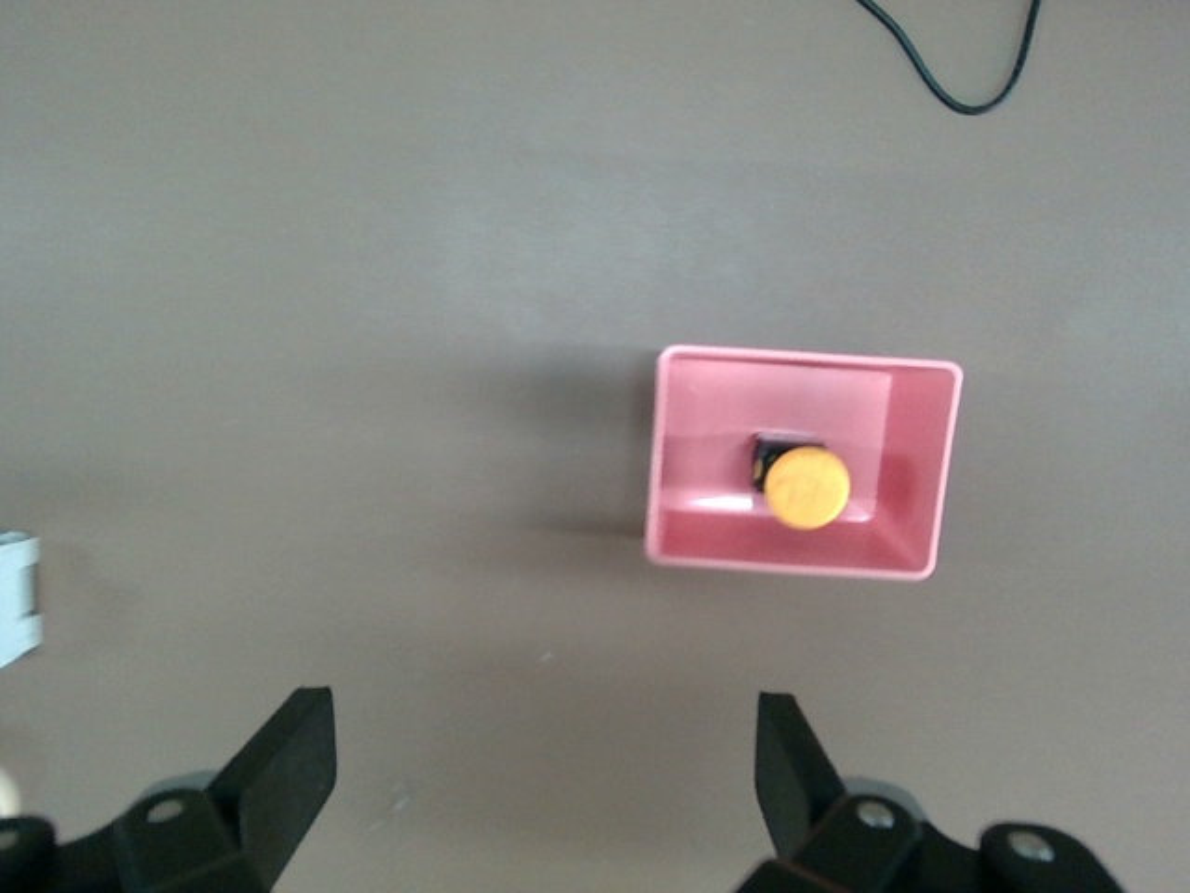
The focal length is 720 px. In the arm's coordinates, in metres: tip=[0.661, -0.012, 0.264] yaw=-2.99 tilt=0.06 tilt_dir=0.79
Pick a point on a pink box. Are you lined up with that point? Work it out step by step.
Pink box: at (789, 551)
Where the gripper would land: (597, 482)
Error right in the image ≈ 0.103 m
Error up in the image ≈ -0.029 m
Image right, in the arm's axes = (cos(yaw), sin(yaw)) = (cos(-2.99), sin(-2.99)) = (-0.989, -0.151)
Image up, in the arm's axes = (-sin(yaw), cos(yaw)) = (0.151, -0.989)
Move = error right * image right + error up * image up = 0.103 * (-0.989, -0.151) + (-0.029) * (0.151, -0.989) = (-0.106, 0.013) m
New position = tip + move = (0.661, -0.012) + (-0.106, 0.013) = (0.555, 0.001) m
Length of the move = sqrt((-0.106)^2 + 0.013^2) = 0.107 m
Lined up (within 0.02 m)? 0.107 >= 0.02, so no
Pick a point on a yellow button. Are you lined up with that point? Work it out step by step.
Yellow button: at (806, 486)
Where the gripper would land: (597, 482)
Error right in the image ≈ 0.101 m
Error up in the image ≈ 0.014 m
Image right, in the arm's axes = (cos(yaw), sin(yaw)) = (cos(-2.99), sin(-2.99)) = (-0.989, -0.151)
Image up, in the arm's axes = (-sin(yaw), cos(yaw)) = (0.151, -0.989)
Move = error right * image right + error up * image up = 0.101 * (-0.989, -0.151) + 0.014 * (0.151, -0.989) = (-0.098, -0.029) m
New position = tip + move = (0.661, -0.012) + (-0.098, -0.029) = (0.563, -0.041) m
Length of the move = sqrt((-0.098)^2 + (-0.029)^2) = 0.102 m
Lined up (within 0.02 m)? 0.102 >= 0.02, so no
